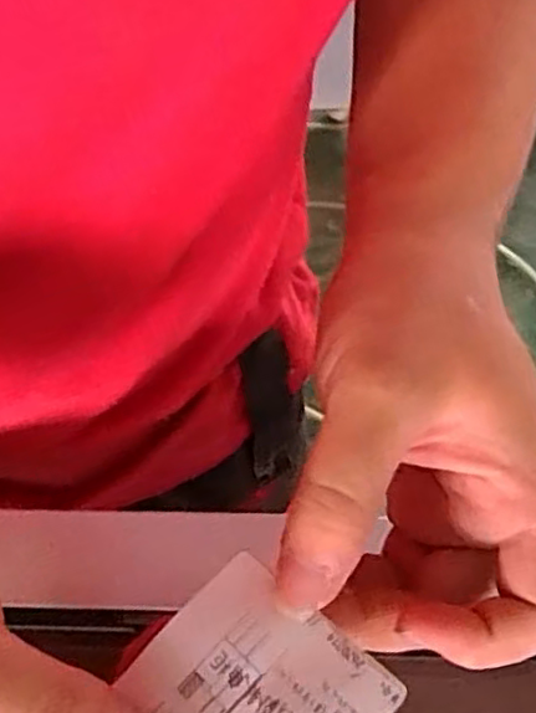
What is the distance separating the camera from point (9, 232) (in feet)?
0.801

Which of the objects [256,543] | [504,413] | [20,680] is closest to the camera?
[20,680]

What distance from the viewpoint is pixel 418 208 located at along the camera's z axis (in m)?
0.244

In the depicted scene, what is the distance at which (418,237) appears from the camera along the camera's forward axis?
0.238m

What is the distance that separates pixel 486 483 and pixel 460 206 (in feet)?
0.276

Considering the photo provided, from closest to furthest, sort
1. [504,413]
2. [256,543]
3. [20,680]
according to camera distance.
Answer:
[20,680] → [504,413] → [256,543]

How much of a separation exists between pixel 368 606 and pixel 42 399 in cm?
16.7

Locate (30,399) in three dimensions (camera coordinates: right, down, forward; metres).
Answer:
(-0.092, 0.018, 0.316)

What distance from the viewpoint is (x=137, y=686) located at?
203mm

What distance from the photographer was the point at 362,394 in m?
0.207

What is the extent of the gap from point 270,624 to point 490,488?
0.069m

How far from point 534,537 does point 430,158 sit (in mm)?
119

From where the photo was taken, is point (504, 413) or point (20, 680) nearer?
point (20, 680)

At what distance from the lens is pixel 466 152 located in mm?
257

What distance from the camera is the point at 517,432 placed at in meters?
0.209

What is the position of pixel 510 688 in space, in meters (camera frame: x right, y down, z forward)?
(0.090, 0.122, 0.279)

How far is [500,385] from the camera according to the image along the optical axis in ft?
0.698

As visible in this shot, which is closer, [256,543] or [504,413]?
[504,413]

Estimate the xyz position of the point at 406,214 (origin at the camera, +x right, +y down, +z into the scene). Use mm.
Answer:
(40, -40, 244)

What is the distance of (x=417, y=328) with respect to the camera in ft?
0.708

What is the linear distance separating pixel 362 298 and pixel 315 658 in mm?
98
